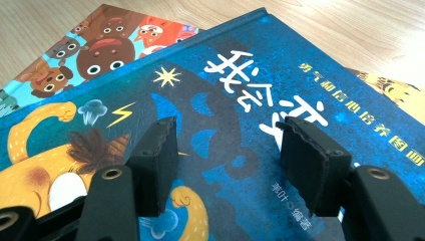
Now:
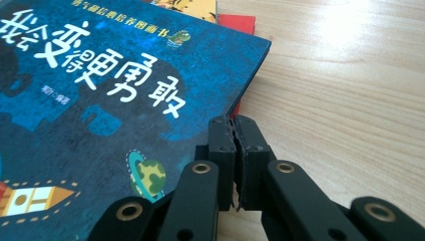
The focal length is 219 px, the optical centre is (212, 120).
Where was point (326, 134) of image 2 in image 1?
out of view
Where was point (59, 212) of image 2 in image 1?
out of view
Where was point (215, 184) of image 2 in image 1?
on the gripper
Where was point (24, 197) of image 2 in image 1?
out of view
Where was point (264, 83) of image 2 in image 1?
out of view
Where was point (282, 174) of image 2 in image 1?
on the gripper
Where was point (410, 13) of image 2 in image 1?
out of view
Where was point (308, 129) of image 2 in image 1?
out of view
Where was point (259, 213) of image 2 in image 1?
out of view
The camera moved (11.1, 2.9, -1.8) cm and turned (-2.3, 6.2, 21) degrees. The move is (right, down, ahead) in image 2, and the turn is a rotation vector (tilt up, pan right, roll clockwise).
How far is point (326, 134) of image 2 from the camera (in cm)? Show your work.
Same point in image 1: out of view, so can't triangulate
Depth: about 13.0 cm
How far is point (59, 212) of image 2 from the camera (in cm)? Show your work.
Same point in image 1: out of view, so can't triangulate
Depth: about 8.0 cm
